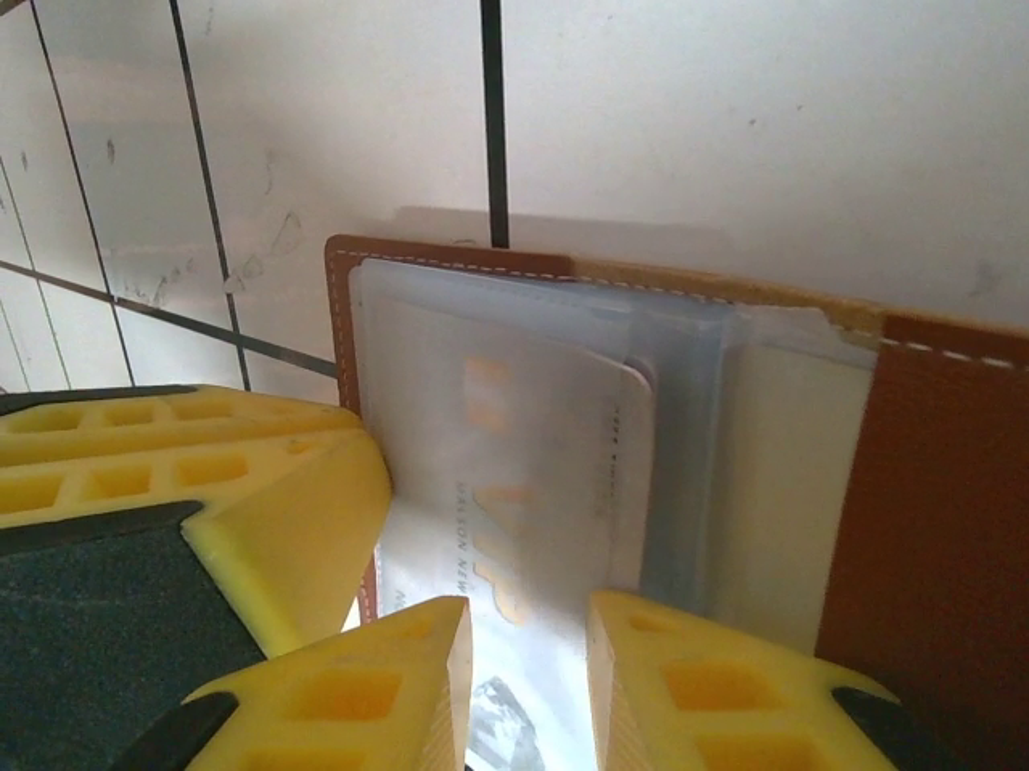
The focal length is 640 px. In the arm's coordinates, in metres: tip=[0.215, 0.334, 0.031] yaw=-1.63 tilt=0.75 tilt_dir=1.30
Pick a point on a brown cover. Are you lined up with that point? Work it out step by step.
Brown cover: pixel (926, 601)
Going straight down, the gripper lands at: (575, 590)
Offset right in the picture ≈ 0.045 m
Offset up in the picture ≈ 0.017 m
Picture right, in the arm's axes = (cos(yaw), sin(yaw)) = (cos(-1.63), sin(-1.63)) = (-0.059, -0.998)
Picture up, in the arm's axes = (-sin(yaw), cos(yaw)) = (0.998, -0.059)
Move = offset right × picture right + offset up × picture up = 0.045 × (-0.059, -0.998) + 0.017 × (0.998, -0.059) = (0.014, -0.046) m
Target = tip + move = (0.215, 0.334) + (0.014, -0.046) = (0.229, 0.288) m
Length of the move = √(0.014² + (-0.046)²) = 0.048 m
Lined up (within 0.02 m)? 0.048 ≥ 0.02, so no
